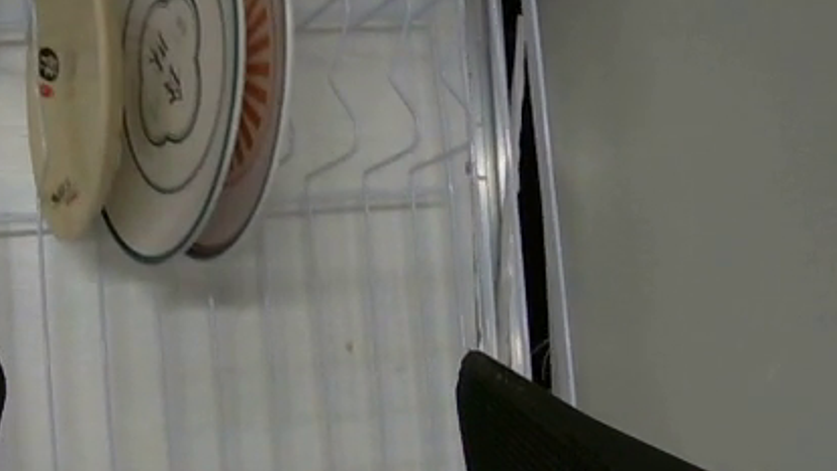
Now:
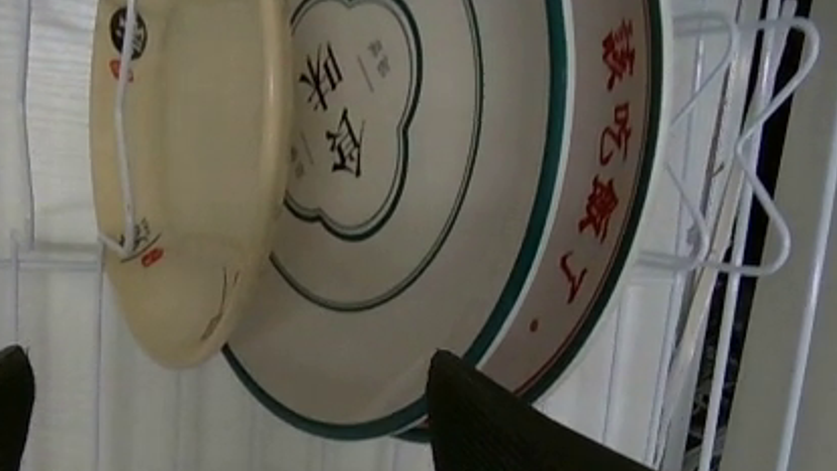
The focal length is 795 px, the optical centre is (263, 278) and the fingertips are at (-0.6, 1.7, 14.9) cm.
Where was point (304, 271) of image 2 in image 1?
[160, 178]
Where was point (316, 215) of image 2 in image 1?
[164, 137]
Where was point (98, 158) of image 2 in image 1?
[35, 151]
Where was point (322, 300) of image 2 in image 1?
[167, 188]
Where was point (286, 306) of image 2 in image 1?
[148, 199]
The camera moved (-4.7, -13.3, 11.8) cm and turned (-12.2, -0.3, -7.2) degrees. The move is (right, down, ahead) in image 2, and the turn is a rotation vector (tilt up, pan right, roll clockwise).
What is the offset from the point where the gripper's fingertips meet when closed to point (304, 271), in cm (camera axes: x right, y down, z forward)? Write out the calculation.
Same point in image 1: (160, 178)
Lens distortion: small
Corrected for the turn = (160, 178) rotated by (12.2, 0.3, 7.2) degrees = (184, -14)
Parallax in y = -14 − 271 = -285 px
Pixels from centre = -14 − 278 = -292 px
Depth = (focal length × move down − pixels from centre × move ahead) / parallax = (795 × (-13.3) − (-292) × 11.8) / (-285) = (-10573.5 − (-3445.6)) / (-285) = -7127.9 / (-285) = 25.0 cm
Right of the camera = (x − centre x) × depth / focal length = (304 − 263) × 25.0 / 795 = 1.3 cm
Down from the camera = (y − centre y) × depth / focal length = (271 − 278) × 25.0 / 795 = -0.2 cm
Offset = (right, down, depth) − fingertips = (1.3, -0.2, 25.0) − (-0.6, 1.7, 14.9) = (1.9, -1.9, 10.1) cm
If I closed now, would that point be between the fingertips? no
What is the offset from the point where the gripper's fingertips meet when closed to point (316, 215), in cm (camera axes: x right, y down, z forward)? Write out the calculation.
Same point in image 1: (164, 137)
Lens distortion: small
Corrected for the turn = (164, 137) rotated by (12.2, 0.3, 7.2) degrees = (193, -59)
Parallax in y = -59 − 215 = -274 px
Pixels from centre = -59 − 278 = -337 px
Depth = (focal length × move down − pixels from centre × move ahead) / parallax = (795 × (-13.3) − (-337) × 11.8) / (-274) = (-10573.5 − (-3976.6)) / (-274) = -6596.9 / (-274) = 24.1 cm
Right of the camera = (x − centre x) × depth / focal length = (316 − 263) × 24.1 / 795 = 1.6 cm
Down from the camera = (y − centre y) × depth / focal length = (215 − 278) × 24.1 / 795 = -1.9 cm
Offset = (right, down, depth) − fingertips = (1.6, -1.9, 24.1) − (-0.6, 1.7, 14.9) = (2.2, -3.6, 9.2) cm
If I closed now, would that point be between the fingertips? no
